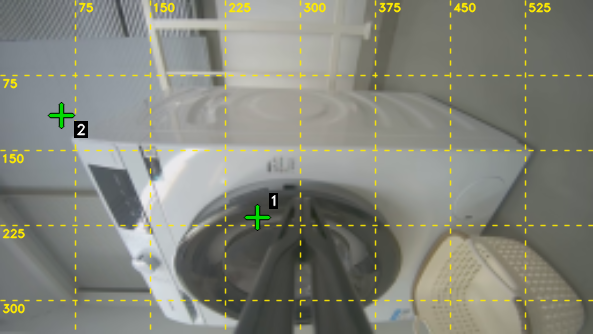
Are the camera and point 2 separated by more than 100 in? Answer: nope
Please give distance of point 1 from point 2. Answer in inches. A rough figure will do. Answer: 54 in
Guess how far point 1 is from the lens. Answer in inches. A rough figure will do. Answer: 15 in
